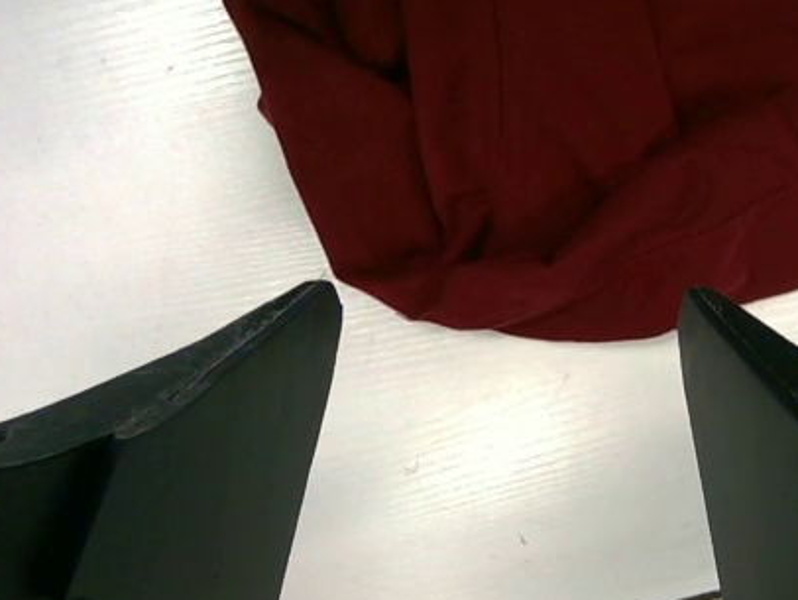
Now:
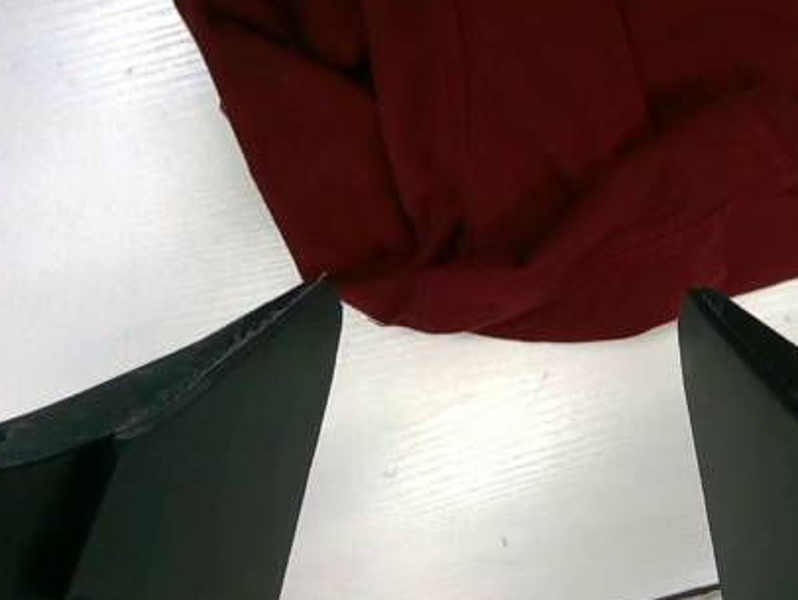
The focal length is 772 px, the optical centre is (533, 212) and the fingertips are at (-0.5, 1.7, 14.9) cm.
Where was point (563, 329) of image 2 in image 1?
[586, 329]
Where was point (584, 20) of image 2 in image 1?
[616, 27]
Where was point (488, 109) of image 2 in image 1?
[520, 110]
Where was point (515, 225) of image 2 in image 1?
[543, 225]
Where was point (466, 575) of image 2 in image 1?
[483, 572]
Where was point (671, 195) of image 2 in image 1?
[695, 199]
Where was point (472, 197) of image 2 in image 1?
[502, 197]
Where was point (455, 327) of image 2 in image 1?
[481, 324]
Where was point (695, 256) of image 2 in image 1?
[718, 260]
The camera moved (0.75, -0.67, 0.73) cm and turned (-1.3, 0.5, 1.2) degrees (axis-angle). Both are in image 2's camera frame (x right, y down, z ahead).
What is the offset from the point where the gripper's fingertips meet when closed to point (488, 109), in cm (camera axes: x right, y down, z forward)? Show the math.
In image 1: (520, 110)
Lens distortion: small
Corrected for the turn = (520, 110) rotated by (1.3, -0.5, -1.2) degrees = (511, 92)
Parallax in x = 511 − 488 = 23 px
Pixels from centre = 511 − 533 = -22 px
Depth = (focal length × move right − pixels from centre × move ahead) / parallax = (772 × 0.75 − (-22) × 0.73) / 23 = (579 − (-16.06)) / 23 = 595.06 / 23 = 25.9 cm
Right of the camera = (x − centre x) × depth / focal length = (488 − 533) × 25.9 / 772 = -1.5 cm
Down from the camera = (y − centre y) × depth / focal length = (109 − 212) × 25.9 / 772 = -3.5 cm
Offset = (right, down, depth) − fingertips = (-1.5, -3.5, 25.9) − (-0.5, 1.7, 14.9) = (-1.0, -5.2, 11.0) cm
Is that point where the fingertips would close? no
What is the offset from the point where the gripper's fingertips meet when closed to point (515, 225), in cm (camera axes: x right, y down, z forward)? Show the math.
In image 1: (543, 225)
Lens distortion: small
Corrected for the turn = (543, 225) rotated by (1.3, -0.5, -1.2) degrees = (536, 207)
Parallax in x = 536 − 515 = 21 px
Pixels from centre = 536 − 533 = 3 px
Depth = (focal length × move right − pixels from centre × move ahead) / parallax = (772 × 0.75 − 3 × 0.73) / 21 = (579 − 2.19) / 21 = 576.81 / 21 = 27.5 cm
Right of the camera = (x − centre x) × depth / focal length = (515 − 533) × 27.5 / 772 = -0.6 cm
Down from the camera = (y − centre y) × depth / focal length = (225 − 212) × 27.5 / 772 = 0.5 cm
Offset = (right, down, depth) − fingertips = (-0.6, 0.5, 27.5) − (-0.5, 1.7, 14.9) = (-0.1, -1.2, 12.6) cm
Is that point where the fingertips would close? no
